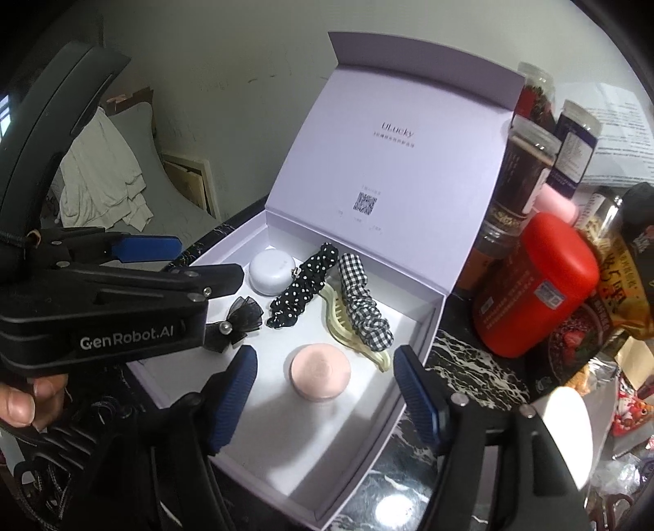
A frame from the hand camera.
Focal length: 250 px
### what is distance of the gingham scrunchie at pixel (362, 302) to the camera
209 millimetres or so.

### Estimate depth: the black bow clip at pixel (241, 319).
Somewhere near 207 millimetres.

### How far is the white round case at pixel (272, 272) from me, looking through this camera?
246 millimetres or so.

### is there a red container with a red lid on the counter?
yes, there is

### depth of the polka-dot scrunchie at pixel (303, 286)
Approximately 244 millimetres.

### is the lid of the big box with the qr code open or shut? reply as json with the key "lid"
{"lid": "open"}

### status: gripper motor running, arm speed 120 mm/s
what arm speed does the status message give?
the arm speed is 120 mm/s.

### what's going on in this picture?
a black gripper reaches over a pale box holding hair accessories and small round items, on a dark marbled counter crowded with jars and food packs.

